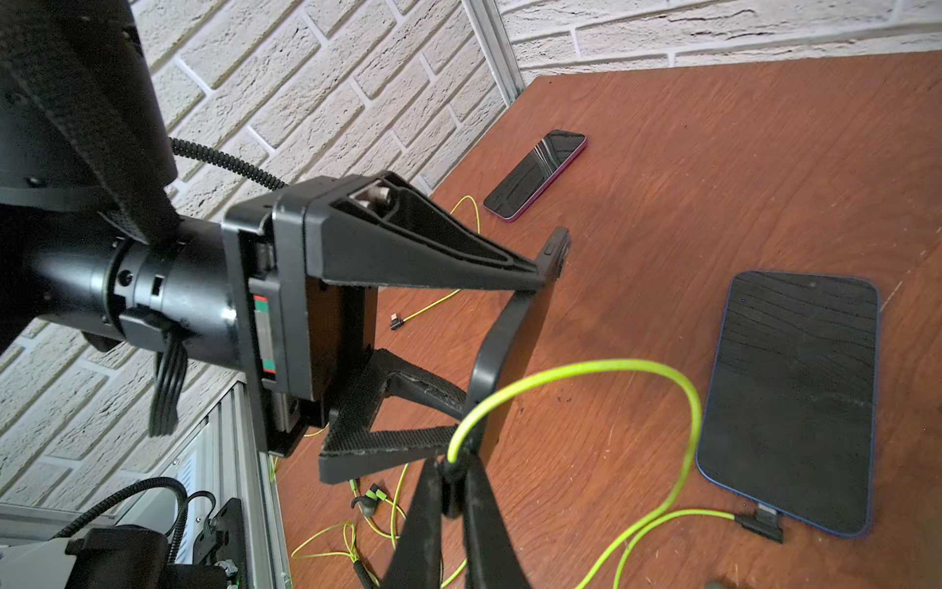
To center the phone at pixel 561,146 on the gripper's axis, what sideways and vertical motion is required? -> 13.6 centimetres right; 5.1 centimetres up
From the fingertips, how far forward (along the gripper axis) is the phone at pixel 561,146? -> 40.6 centimetres
